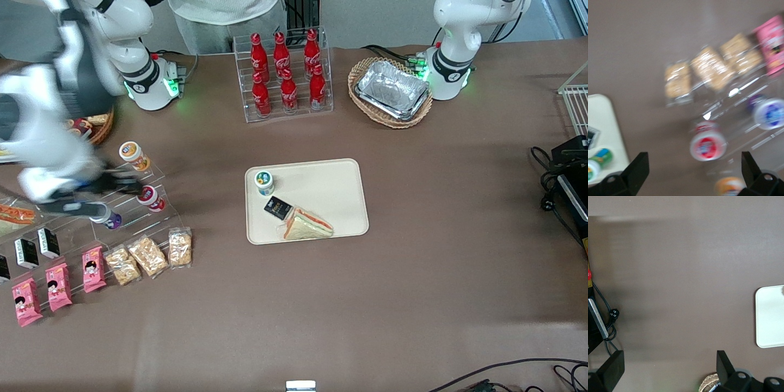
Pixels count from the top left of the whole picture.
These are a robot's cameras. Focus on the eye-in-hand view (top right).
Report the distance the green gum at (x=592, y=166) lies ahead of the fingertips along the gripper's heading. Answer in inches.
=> 8.8 inches.
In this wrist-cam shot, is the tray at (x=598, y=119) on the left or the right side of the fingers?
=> Left.
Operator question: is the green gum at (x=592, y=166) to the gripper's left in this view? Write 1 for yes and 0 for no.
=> 1
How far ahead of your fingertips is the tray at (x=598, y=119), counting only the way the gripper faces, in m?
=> 0.298 metres.
